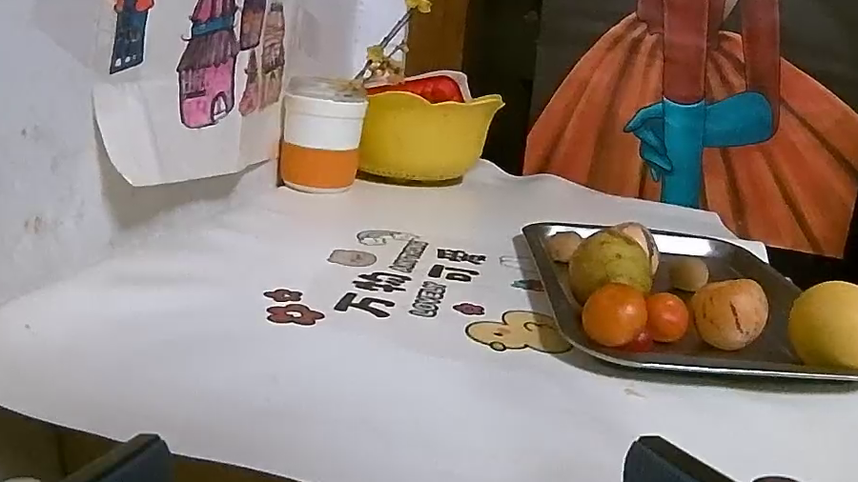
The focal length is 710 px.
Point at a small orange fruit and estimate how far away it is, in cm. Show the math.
Pixel: (617, 316)
Edges: (615, 283), (615, 347)
Apparent size = 347 - 283 = 64 px
Real size ≈ 3.2 cm
Depth = focal length · real size / apparent size = 710 · 3.2 / 64 = 35.5 cm
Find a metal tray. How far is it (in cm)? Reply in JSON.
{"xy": [727, 260], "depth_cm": 56.8}
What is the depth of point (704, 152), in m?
1.063
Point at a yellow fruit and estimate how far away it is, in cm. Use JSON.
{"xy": [833, 321], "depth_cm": 33.1}
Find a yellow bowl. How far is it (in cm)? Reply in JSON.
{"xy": [410, 140], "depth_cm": 73.3}
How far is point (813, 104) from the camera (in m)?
0.997
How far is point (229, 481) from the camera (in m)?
0.230
